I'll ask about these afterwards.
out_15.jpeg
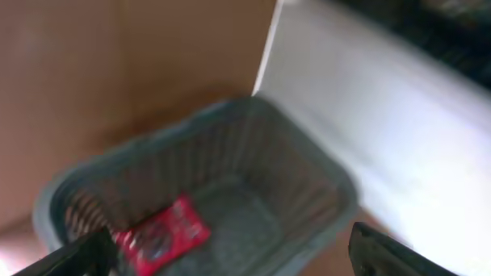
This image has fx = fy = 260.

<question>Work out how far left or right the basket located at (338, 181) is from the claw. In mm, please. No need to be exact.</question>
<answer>For the basket located at (338, 181): 183 mm right.</answer>
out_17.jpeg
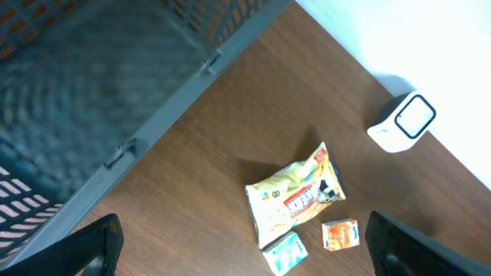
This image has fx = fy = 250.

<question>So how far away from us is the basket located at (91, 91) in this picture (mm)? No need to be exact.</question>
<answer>Roughly 409 mm from the viewpoint.</answer>
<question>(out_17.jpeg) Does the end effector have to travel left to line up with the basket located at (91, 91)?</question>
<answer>yes</answer>
